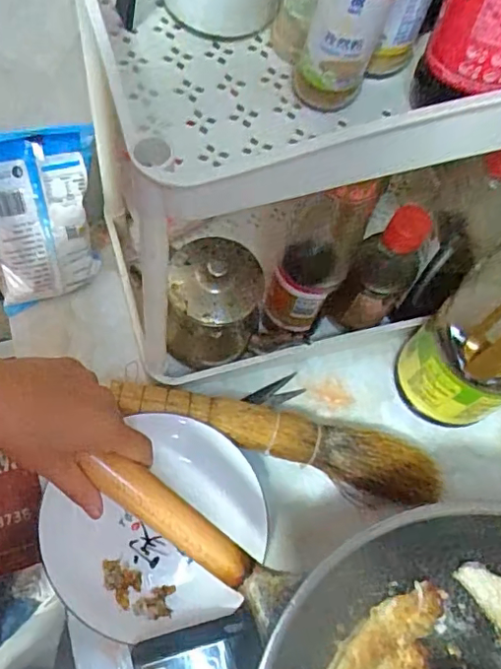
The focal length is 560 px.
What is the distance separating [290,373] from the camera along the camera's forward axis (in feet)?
1.897

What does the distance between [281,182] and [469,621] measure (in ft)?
1.166

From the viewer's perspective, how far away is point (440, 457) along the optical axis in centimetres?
56.4

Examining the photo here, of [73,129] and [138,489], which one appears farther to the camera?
[73,129]

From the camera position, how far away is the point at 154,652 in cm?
39.9

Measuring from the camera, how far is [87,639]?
42.9 cm

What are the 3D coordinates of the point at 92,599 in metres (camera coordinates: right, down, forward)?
(-0.134, 0.225, 0.436)

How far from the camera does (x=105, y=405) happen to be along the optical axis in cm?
32.5

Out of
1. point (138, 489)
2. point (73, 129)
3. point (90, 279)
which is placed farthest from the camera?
point (90, 279)

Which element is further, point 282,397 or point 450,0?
point 282,397

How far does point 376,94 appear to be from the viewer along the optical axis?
1.277 feet

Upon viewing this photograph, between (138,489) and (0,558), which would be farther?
(0,558)

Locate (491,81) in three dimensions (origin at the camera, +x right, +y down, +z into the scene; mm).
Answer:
(117, -124, 328)

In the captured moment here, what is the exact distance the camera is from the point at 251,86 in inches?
14.60

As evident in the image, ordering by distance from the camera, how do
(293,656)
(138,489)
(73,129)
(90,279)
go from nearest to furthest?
(138,489) → (293,656) → (73,129) → (90,279)

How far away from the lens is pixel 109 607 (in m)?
0.437

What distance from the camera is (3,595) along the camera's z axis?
968 millimetres

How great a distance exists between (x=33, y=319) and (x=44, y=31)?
25.8 centimetres

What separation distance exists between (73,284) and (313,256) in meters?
0.243

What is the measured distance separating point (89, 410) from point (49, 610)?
3.140 ft

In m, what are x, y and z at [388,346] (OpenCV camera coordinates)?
(0.131, 0.016, 0.589)

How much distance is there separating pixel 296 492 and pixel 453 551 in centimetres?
14.4

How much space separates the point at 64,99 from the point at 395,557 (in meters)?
0.455
